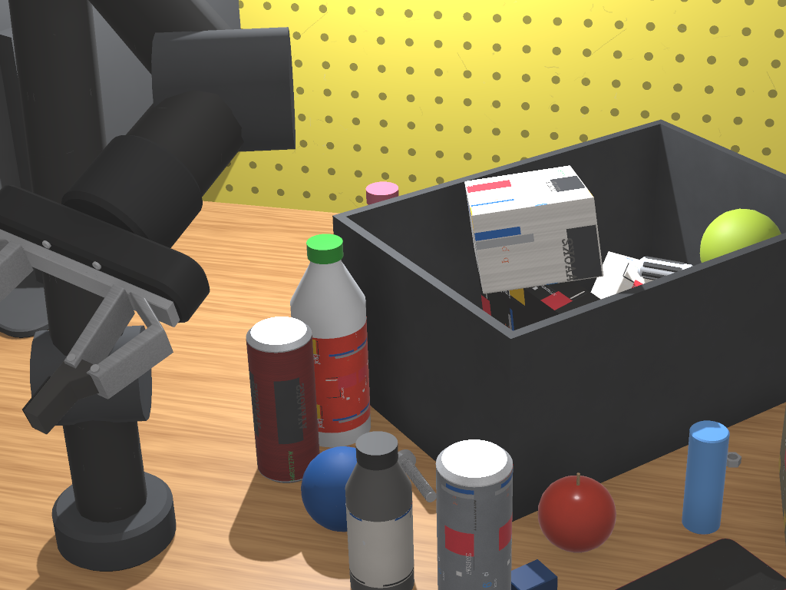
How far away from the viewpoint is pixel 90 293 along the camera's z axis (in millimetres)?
1004

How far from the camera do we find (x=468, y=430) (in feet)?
3.729

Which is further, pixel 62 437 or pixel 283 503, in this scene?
pixel 62 437

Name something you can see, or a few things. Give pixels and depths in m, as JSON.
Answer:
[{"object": "bottle", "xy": [335, 342], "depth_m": 1.174}]

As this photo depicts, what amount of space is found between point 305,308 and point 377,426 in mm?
145

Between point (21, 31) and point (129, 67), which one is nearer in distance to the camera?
point (21, 31)

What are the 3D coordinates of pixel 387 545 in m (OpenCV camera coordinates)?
(-0.004, 0.181, 1.020)

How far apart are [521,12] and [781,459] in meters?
0.627

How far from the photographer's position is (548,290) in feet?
4.023

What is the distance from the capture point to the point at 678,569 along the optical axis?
1057 millimetres

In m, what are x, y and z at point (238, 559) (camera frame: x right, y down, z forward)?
(-0.120, 0.204, 1.094)

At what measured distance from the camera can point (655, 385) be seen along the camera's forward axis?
1156 millimetres

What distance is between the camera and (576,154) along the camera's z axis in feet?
4.450

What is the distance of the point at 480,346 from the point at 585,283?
0.377m

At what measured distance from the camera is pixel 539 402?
1088mm

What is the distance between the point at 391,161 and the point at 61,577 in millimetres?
762

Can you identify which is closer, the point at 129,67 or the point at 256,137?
the point at 256,137

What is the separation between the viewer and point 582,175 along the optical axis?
1.372 meters
